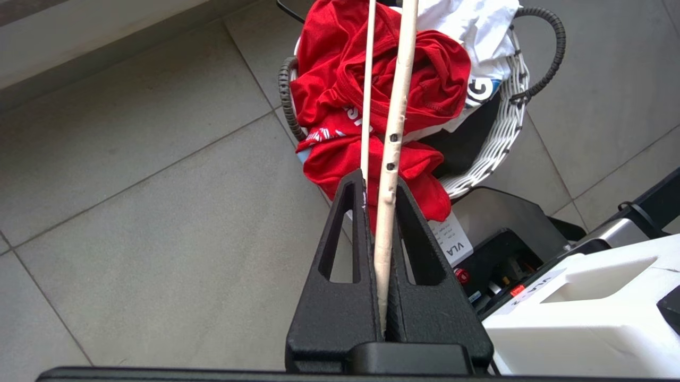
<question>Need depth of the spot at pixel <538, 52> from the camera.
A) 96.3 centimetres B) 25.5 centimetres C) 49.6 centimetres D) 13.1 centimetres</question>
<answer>A) 96.3 centimetres</answer>
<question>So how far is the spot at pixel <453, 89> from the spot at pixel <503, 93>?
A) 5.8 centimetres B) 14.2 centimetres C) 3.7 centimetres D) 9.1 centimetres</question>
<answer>B) 14.2 centimetres</answer>
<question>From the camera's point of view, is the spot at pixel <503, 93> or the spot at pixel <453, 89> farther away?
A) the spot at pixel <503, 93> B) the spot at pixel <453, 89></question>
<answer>A) the spot at pixel <503, 93></answer>
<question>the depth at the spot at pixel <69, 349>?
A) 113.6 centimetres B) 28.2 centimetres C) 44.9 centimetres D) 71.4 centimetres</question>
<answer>D) 71.4 centimetres</answer>
